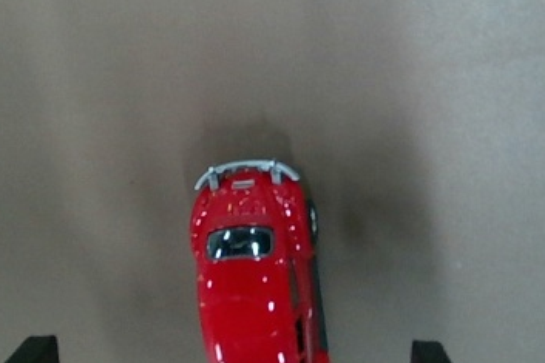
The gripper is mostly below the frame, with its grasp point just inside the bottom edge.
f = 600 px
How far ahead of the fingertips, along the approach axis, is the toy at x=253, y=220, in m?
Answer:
0.05
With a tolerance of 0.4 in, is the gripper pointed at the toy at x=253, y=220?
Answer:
no
